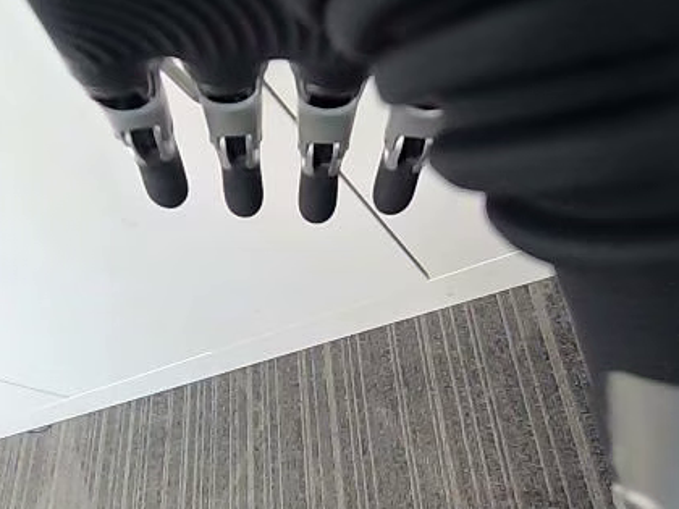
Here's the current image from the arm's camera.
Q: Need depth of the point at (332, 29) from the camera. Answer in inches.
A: The depth is 2.7in.
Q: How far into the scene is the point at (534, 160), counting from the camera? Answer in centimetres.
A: Close to 6.6cm.
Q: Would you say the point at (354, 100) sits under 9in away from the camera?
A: yes
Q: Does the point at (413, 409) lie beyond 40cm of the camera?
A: yes
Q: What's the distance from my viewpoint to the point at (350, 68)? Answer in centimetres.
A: That's 9.6cm.
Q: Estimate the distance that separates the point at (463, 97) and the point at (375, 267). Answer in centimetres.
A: Best guess: 48.5cm.
